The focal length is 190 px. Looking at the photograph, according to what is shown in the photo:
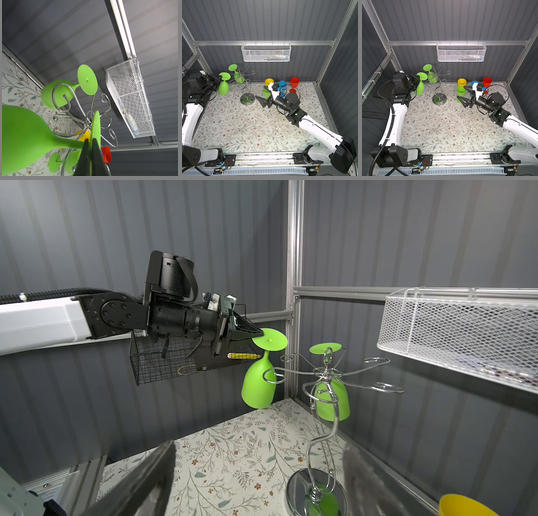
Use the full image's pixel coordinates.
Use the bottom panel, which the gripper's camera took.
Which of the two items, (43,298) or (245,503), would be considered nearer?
(43,298)

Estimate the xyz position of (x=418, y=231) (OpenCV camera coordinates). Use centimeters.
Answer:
(36.1, -23.8, 42.5)

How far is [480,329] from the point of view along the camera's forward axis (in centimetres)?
29.8

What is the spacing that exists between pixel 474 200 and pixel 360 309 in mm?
288

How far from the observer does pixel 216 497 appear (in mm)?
479

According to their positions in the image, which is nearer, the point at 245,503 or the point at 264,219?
the point at 245,503

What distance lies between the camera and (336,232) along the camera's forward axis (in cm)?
61.1

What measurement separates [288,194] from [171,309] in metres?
0.674

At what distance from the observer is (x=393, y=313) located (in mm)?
384

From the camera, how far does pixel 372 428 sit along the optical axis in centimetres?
60.0

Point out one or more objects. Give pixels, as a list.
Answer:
- green wine glass [259,384]
- chrome wine glass rack [325,377]

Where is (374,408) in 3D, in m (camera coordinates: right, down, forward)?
(0.358, 0.191, 0.586)

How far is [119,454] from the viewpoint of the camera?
2.075ft

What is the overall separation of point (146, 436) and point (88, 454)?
6.28 inches

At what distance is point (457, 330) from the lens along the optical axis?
31.7 cm

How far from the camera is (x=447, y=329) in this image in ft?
1.065

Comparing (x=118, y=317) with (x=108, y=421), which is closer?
(x=118, y=317)

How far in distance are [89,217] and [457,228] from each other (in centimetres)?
82.5
